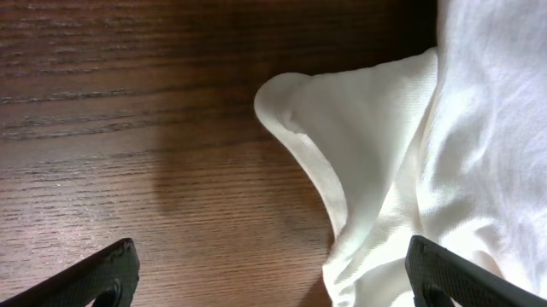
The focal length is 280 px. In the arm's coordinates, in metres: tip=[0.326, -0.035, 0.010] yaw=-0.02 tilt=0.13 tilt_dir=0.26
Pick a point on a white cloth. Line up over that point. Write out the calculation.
White cloth: pixel (416, 147)
Going straight down, the gripper lands at: (266, 214)
Gap right in the image ≈ 0.060 m
Gap up in the image ≈ 0.027 m
Image right, in the arm's axes = (cos(yaw), sin(yaw)) = (cos(-0.02), sin(-0.02)) = (1.000, -0.020)
Image up, in the arm's axes = (-sin(yaw), cos(yaw)) = (0.020, 1.000)
Move = gap right × image right + gap up × image up = 0.060 × (1.000, -0.020) + 0.027 × (0.020, 1.000) = (0.061, 0.026) m
New position = tip + move = (0.326, -0.035) + (0.061, 0.026) = (0.387, -0.009) m
Length of the move = √(0.061² + 0.026²) = 0.066 m
Lined up before moving (within 0.02 m)? 0.066 ≥ 0.02, so no
